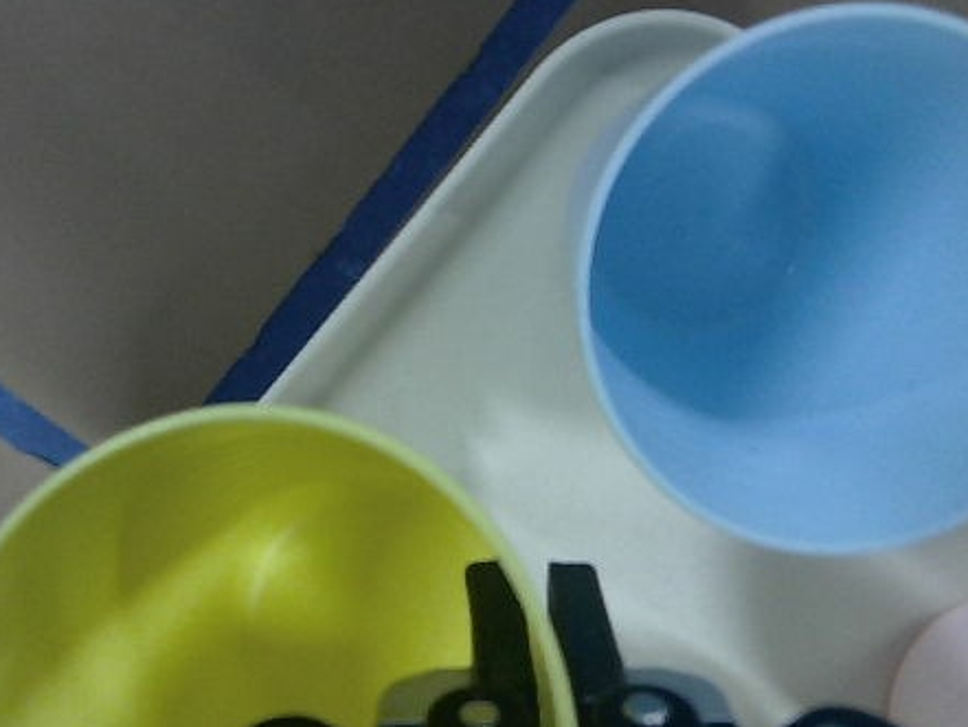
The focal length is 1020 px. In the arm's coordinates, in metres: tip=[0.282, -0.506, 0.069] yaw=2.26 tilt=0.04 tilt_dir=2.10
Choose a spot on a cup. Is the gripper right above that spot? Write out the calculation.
Cup: pixel (850, 288)
Where the gripper would land: (500, 487)
Offset right in the picture ~ 0.064 m
Offset up in the picture ~ 0.047 m
Picture right, in the arm's axes = (cos(yaw), sin(yaw)) = (cos(2.26), sin(2.26)) = (-0.636, 0.772)
Picture up, in the arm's axes = (-sin(yaw), cos(yaw)) = (-0.772, -0.636)
Move = offset right * picture right + offset up * picture up = 0.064 * (-0.636, 0.772) + 0.047 * (-0.772, -0.636) = (-0.077, 0.020) m
New position = tip + move = (0.282, -0.506) + (-0.077, 0.020) = (0.205, -0.486) m
Distance to move = sqrt((-0.077)**2 + 0.020**2) = 0.080 m
Lined up (within 0.02 m)? 0.080 >= 0.02, so no
